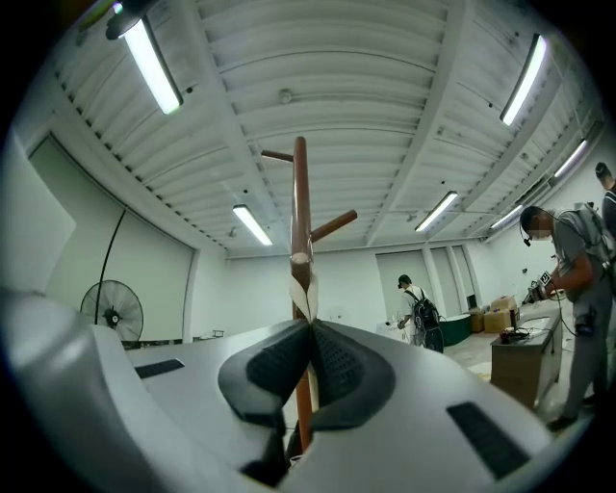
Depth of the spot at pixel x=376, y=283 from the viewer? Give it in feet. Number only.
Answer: 14.4
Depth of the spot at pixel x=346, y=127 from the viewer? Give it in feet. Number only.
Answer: 5.1
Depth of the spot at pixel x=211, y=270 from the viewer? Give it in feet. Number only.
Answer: 13.2
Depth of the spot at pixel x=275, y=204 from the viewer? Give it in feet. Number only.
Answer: 9.5
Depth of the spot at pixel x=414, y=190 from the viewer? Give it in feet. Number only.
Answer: 8.4
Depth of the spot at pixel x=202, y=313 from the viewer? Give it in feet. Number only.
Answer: 11.2
